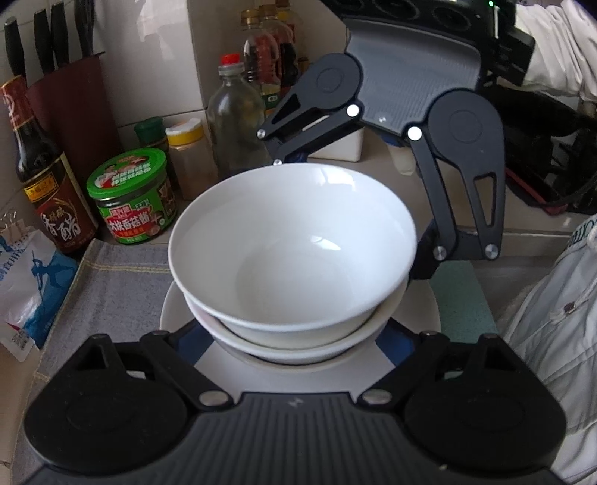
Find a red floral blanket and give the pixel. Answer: no red floral blanket in this image
Give the pixel coordinates of a grey cloth. Answer: (112, 284)
Which is nearer to the camera, would you say: the surface at (484, 168) or the bowls @ (291, 246)? Answer: the surface at (484, 168)
